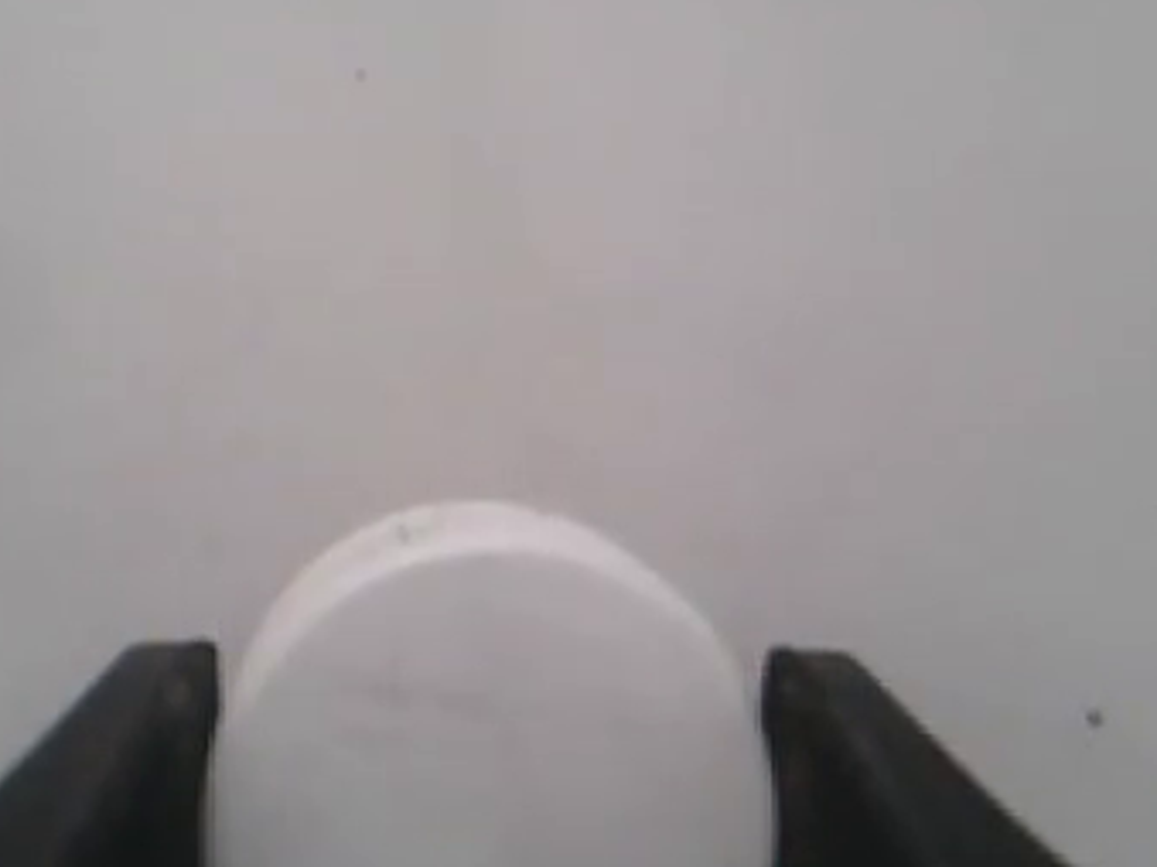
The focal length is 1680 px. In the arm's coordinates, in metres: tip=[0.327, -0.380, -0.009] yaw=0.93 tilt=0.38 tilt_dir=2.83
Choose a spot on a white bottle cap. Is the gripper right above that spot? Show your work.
White bottle cap: pixel (489, 851)
Where the gripper would land: (539, 713)
Offset right in the image ≈ 0.000 m
Offset up in the image ≈ 0.001 m
Image right, in the arm's axes = (cos(yaw), sin(yaw)) = (cos(0.93), sin(0.93)) = (0.598, 0.802)
Image up, in the arm's axes = (-sin(yaw), cos(yaw)) = (-0.802, 0.598)
Move = offset right × image right + offset up × image up = 0.000 × (0.598, 0.802) + 0.001 × (-0.802, 0.598) = (-0.001, 0.001) m
Target = tip + move = (0.327, -0.380) + (-0.001, 0.001) = (0.326, -0.379) m
Length of the move = √((-0.001)² + 0.001²) = 0.001 m
Lined up (within 0.02 m)? 0.001 < 0.02, so yes
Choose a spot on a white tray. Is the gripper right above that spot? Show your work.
White tray: pixel (496, 100)
Where the gripper would land: (539, 713)
Offset right in the image ≈ -0.005 m
Offset up in the image ≈ 0.051 m
Image right, in the arm's axes = (cos(yaw), sin(yaw)) = (cos(0.93), sin(0.93)) = (0.598, 0.802)
Image up, in the arm's axes = (-sin(yaw), cos(yaw)) = (-0.802, 0.598)
Move = offset right × image right + offset up × image up = -0.005 × (0.598, 0.802) + 0.051 × (-0.802, 0.598) = (-0.044, 0.026) m
Target = tip + move = (0.327, -0.380) + (-0.044, 0.026) = (0.283, -0.354) m
Length of the move = √((-0.044)² + 0.026²) = 0.051 m
Lined up (within 0.02 m)? 0.051 ≥ 0.02, so no
